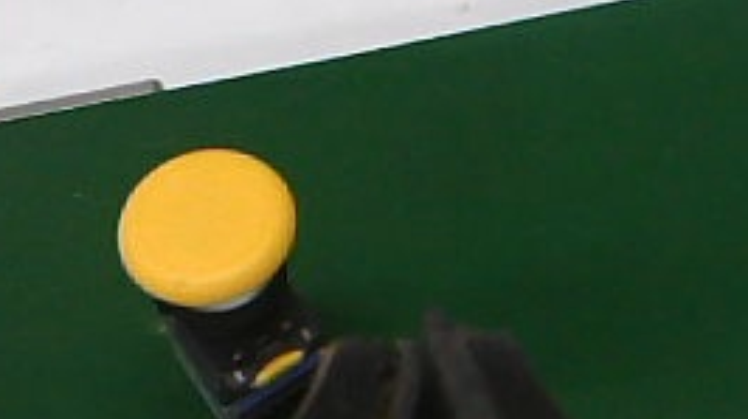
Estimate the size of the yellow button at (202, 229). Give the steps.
True size ≈ 3.8 cm
Edges: (119, 229), (293, 229)
Size in the image = 293 - 119 = 174 px
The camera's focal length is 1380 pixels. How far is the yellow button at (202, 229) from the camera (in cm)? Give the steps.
Distance = focal length × true size / size in the image = 1380 × 3.8 / 174 = 30.1 cm
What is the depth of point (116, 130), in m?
0.401
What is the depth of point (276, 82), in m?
0.408
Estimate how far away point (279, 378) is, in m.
0.327
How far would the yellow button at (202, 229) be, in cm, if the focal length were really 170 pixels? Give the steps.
Distance = focal length × true size / size in the image = 170 × 3.8 / 174 = 3.7 cm
